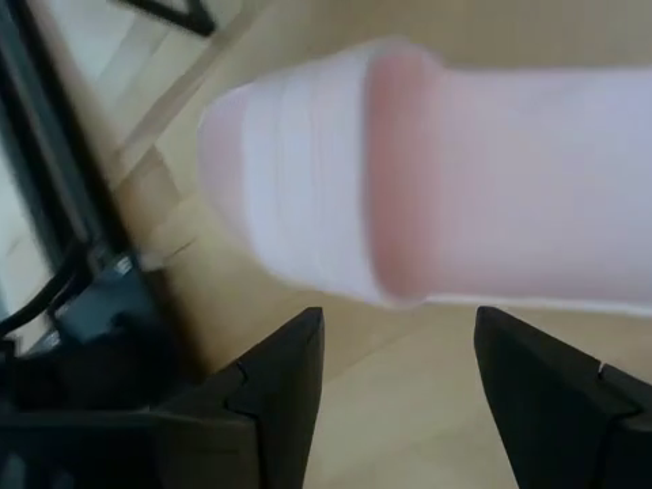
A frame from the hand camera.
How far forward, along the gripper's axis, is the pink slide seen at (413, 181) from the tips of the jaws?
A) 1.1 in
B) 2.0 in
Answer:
B
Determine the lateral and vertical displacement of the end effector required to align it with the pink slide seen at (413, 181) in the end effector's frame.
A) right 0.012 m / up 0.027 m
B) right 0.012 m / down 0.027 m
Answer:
A
